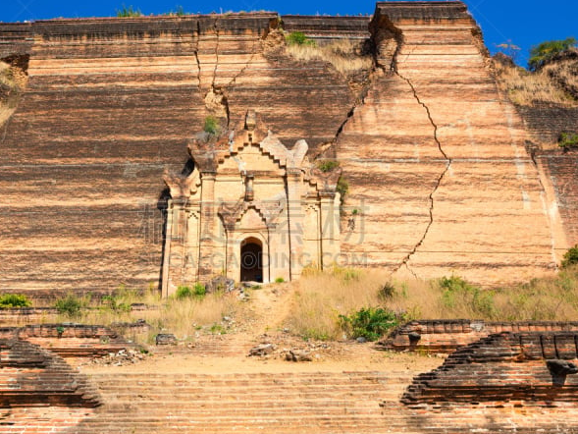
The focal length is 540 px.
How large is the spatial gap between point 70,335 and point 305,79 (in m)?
14.9

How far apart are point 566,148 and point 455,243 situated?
6.26m

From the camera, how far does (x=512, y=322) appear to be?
1129cm

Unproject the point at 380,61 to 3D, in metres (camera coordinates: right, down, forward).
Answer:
(3.81, -6.54, 23.42)

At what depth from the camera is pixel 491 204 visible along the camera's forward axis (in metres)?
19.8

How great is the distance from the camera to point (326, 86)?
2212cm

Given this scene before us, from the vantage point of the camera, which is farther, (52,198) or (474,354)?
(52,198)

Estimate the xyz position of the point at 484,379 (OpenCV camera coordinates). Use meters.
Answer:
(2.73, 2.28, 7.75)

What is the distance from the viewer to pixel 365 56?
82.7ft

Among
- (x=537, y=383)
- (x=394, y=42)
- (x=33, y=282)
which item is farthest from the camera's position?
(x=394, y=42)

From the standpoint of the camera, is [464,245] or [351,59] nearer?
[464,245]

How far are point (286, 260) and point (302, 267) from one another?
1.87 ft

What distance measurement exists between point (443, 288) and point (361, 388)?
8766mm

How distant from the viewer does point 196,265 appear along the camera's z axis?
56.3 ft

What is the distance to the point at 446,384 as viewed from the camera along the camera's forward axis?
777 cm

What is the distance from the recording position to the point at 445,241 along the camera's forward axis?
1908 cm

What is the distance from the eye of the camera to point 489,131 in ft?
70.0

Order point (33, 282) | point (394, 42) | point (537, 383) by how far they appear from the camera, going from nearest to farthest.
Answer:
point (537, 383) < point (33, 282) < point (394, 42)

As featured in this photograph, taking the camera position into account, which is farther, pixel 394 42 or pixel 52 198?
pixel 394 42

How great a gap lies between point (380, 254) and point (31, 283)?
11.7 m

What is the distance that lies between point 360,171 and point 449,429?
525 inches

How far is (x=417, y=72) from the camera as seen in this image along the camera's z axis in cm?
2261

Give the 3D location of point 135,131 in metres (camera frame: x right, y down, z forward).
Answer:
(-5.88, -3.29, 20.61)
